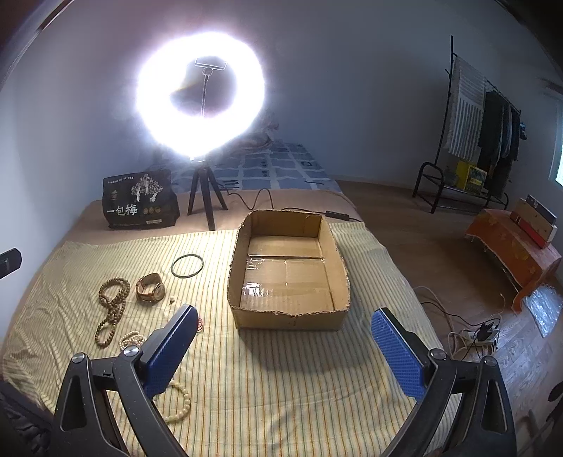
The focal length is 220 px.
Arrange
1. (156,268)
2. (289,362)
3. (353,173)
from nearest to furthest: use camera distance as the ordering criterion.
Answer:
(289,362)
(156,268)
(353,173)

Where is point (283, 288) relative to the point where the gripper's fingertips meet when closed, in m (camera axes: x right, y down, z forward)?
(-0.002, 0.043, 0.245)

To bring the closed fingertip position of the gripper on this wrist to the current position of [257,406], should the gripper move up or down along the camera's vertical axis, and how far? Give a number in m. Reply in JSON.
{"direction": "down", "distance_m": 0.168}

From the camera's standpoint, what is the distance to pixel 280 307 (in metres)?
0.338

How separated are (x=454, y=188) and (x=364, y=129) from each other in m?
1.003

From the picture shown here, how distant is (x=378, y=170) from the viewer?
1847 mm

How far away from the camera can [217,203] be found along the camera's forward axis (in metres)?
0.645

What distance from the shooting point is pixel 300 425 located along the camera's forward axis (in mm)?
194

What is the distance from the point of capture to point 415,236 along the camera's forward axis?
120.1 centimetres

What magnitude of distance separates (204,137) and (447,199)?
2.453 meters

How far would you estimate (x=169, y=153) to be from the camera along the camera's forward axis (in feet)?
3.682

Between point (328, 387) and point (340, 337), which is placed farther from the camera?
point (340, 337)

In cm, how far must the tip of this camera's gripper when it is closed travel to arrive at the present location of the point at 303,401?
19.1

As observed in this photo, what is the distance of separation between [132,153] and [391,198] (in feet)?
6.228

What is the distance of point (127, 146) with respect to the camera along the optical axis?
0.806 m

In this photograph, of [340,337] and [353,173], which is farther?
[353,173]

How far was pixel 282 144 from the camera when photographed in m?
1.562

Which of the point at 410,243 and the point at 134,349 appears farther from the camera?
the point at 410,243

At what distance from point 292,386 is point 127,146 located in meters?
1.203

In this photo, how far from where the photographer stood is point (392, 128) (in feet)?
5.216

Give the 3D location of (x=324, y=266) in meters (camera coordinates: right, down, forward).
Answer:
(0.084, 0.045, 0.428)

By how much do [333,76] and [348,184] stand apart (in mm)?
974

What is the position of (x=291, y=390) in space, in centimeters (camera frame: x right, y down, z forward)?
(1.0, 19.1, 23.4)

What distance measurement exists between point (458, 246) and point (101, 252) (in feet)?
6.025

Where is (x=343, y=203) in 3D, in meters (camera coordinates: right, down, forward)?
(0.203, -0.136, 0.703)

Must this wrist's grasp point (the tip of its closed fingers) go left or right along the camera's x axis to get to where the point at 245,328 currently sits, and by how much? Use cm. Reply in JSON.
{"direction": "left", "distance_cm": 5.6}

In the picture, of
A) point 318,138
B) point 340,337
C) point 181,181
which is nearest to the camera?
point 340,337
